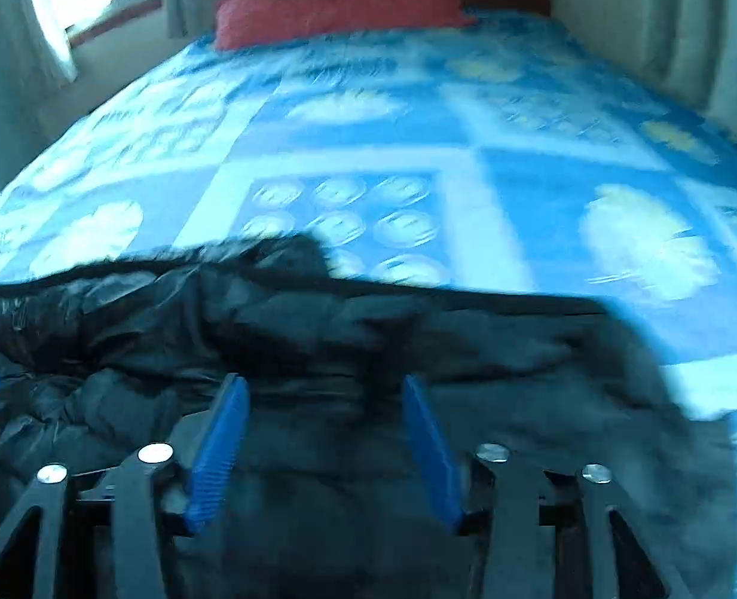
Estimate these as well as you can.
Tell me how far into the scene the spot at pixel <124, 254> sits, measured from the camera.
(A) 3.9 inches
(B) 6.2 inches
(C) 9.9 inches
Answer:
C
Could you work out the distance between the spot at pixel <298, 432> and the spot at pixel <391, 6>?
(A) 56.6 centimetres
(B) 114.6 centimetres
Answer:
B
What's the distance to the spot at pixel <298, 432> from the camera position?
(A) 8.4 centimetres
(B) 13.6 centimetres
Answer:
B
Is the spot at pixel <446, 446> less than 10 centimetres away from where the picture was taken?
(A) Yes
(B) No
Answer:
A
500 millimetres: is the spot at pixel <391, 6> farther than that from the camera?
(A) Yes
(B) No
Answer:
A
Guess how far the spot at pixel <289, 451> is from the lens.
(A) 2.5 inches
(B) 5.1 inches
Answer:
B
